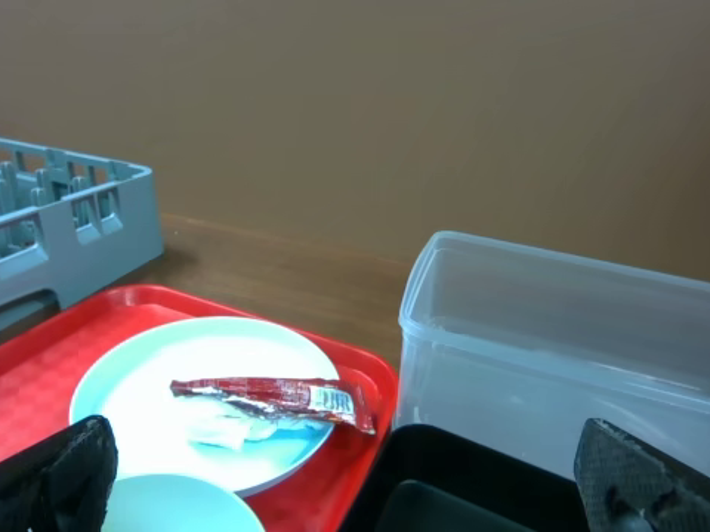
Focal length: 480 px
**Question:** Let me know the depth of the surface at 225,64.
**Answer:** Maybe 59.2 centimeters.

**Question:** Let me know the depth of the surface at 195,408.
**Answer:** Maybe 32.4 centimeters.

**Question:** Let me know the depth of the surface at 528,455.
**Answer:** Maybe 31.5 centimeters.

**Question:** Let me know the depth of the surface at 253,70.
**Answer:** Maybe 58.7 centimeters.

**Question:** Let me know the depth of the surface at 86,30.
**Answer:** Maybe 61.8 centimeters.

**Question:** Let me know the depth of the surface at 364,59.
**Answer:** Maybe 55.1 centimeters.

